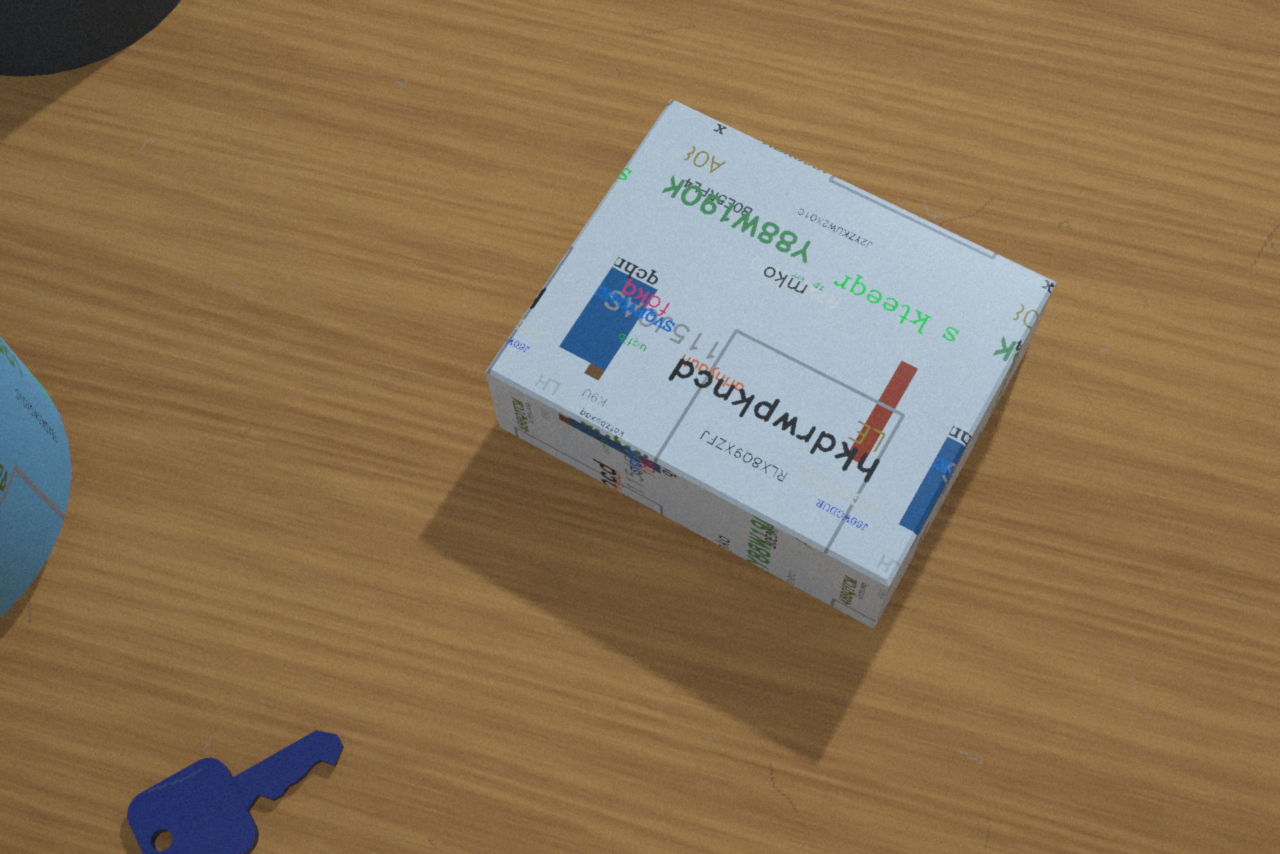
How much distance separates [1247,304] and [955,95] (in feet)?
0.253

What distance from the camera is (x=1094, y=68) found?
372mm

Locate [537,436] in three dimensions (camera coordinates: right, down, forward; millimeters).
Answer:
(-20, 2, 332)

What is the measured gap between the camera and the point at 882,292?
0.320m

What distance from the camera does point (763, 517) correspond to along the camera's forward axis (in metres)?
0.303

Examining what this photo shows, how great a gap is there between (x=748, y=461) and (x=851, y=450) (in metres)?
0.019

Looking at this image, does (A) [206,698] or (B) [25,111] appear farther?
(B) [25,111]

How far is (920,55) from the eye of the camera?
1.228ft

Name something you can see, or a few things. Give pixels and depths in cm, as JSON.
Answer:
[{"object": "key", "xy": [222, 799], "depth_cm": 31.0}]

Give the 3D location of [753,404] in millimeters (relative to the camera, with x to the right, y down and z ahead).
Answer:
(21, -4, 311)

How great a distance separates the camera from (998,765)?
0.311 metres

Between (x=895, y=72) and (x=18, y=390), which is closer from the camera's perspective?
(x=18, y=390)

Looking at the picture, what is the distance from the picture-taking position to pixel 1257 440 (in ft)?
1.101

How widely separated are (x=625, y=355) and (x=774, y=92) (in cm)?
8.8

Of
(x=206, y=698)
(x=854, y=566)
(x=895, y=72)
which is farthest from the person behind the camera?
(x=895, y=72)

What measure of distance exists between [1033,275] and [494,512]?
0.115 metres

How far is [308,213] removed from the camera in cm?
36.2

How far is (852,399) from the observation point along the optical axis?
311 millimetres
